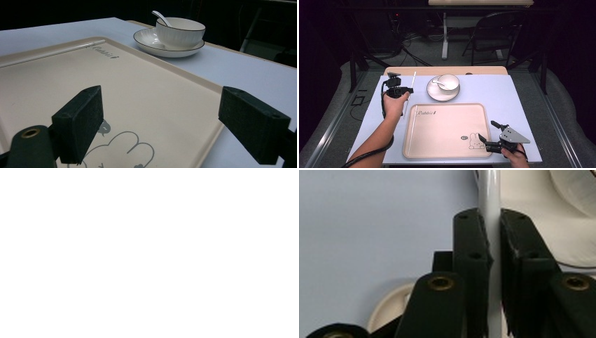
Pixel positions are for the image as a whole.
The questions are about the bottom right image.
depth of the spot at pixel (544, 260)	0.08 m
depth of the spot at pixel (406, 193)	0.24 m
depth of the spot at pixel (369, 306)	0.21 m
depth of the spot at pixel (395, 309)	0.21 m
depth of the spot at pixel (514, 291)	0.08 m
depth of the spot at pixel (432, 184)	0.25 m
